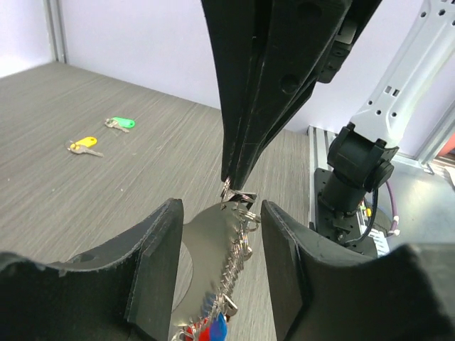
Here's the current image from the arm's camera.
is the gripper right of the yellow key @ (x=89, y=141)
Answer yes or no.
Yes.
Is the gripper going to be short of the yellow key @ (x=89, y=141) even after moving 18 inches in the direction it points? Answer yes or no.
No.
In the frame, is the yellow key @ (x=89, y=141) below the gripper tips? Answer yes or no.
No.
